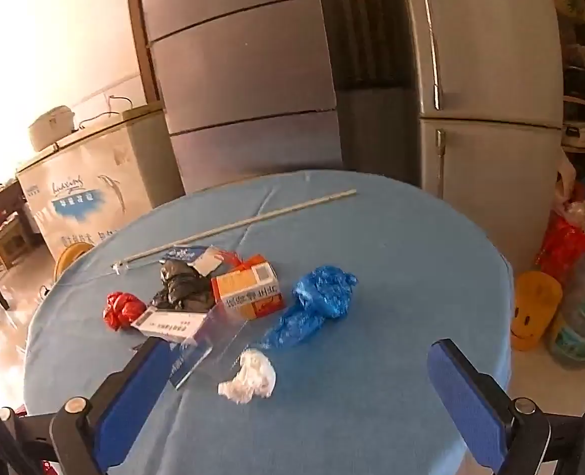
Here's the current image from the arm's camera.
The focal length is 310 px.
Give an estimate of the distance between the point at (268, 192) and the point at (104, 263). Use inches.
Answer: 13.7 inches.
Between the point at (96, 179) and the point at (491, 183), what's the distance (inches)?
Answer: 58.0 inches.
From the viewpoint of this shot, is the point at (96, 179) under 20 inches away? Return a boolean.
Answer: False
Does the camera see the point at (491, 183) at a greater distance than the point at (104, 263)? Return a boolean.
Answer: True
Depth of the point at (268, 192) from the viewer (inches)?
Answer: 24.7 inches.
